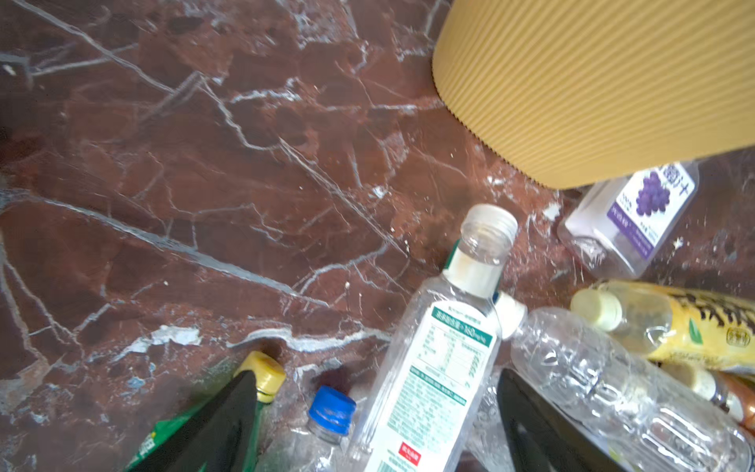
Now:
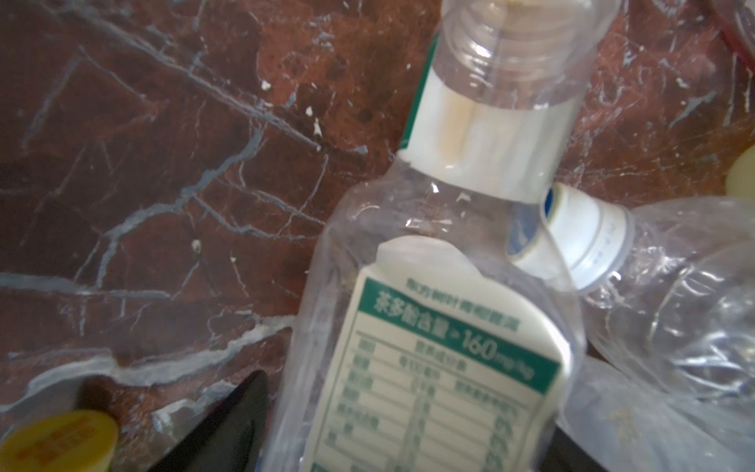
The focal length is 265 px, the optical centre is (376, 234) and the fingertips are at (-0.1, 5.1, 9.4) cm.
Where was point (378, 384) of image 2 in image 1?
[436, 340]
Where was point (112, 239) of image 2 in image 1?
[315, 273]
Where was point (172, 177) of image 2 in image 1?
[347, 254]
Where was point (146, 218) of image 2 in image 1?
[332, 268]
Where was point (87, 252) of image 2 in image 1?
[302, 276]
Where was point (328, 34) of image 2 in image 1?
[418, 218]
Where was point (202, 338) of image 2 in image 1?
[334, 330]
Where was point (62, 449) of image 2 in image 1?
[271, 365]
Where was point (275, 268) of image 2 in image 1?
[376, 303]
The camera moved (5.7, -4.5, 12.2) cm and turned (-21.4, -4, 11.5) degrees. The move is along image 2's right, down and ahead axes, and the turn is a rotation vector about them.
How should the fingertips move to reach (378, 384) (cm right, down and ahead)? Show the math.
Same point in image 1: (436, 340)
Lens distortion: small
Without the rotation = (436, 340) rotated by (21.4, 4, -11.5) degrees = (461, 222)
Parallax in y = 222 - 384 = -162 px
Pixels from centre = 222 - 234 = -12 px
Depth = (focal length × move down - pixels from centre × move ahead) / parallax = (265 × (-4.5) - (-12) × 12.2) / (-162) = (-1192.5 - (-146.4)) / (-162) = -1046.1 / (-162) = 6.5 cm
Right of the camera ≈ 0.1 cm
Down from the camera ≈ 3.4 cm
Offset = (right, down, depth) - fingertips = (0.1, 3.4, 6.5) - (-0.1, 5.1, 9.4) = (0.2, -1.7, -2.9) cm
Between the fingers? no
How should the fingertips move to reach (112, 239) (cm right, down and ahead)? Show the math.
Same point in image 1: (315, 273)
Lens distortion: small
Without the rotation = (315, 273) rotated by (21.4, 4, -11.5) degrees = (333, 183)
Parallax in x = 333 - 112 = 221 px
Pixels from centre = 333 - 376 = -43 px
Depth = (focal length × move right - pixels from centre × move ahead) / parallax = (265 × 5.7 - (-43) × 12.2) / 221 = (1510.5 - (-524.6)) / 221 = 2035.1 / 221 = 9.2 cm
Right of the camera = (x - centre x) × depth / focal length = (112 - 376) × 9.2 / 265 = -9.2 cm
Down from the camera = (y - centre y) × depth / focal length = (239 - 234) × 9.2 / 265 = 0.2 cm
Offset = (right, down, depth) - fingertips = (-9.2, 0.2, 9.2) - (-0.1, 5.1, 9.4) = (-9.1, -4.9, -0.2) cm
Between the fingers? no
